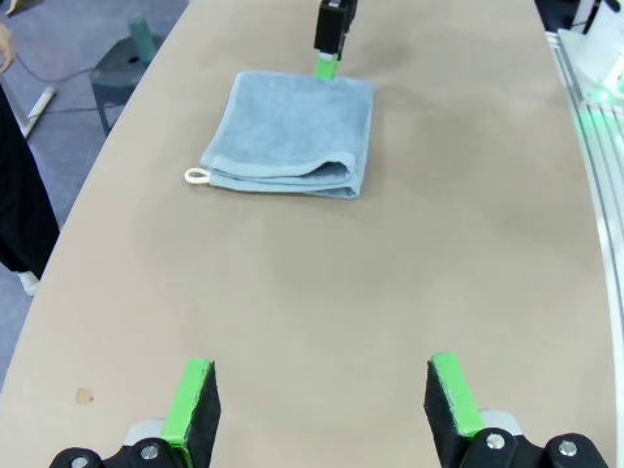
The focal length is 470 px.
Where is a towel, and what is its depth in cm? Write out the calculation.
Pixel: (292, 134)
Endpoints: (219, 128), (367, 140)
Apparent size = √((367 - 219)² + (140 - 128)²) = 148 px
Physical size ≈ 17.8 cm
Distance = focal length · physical size / apparent size = 470 · 17.8 / 148 = 56.5 cm
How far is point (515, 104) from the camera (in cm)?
56.6
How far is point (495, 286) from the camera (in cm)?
43.7
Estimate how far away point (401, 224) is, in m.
0.474
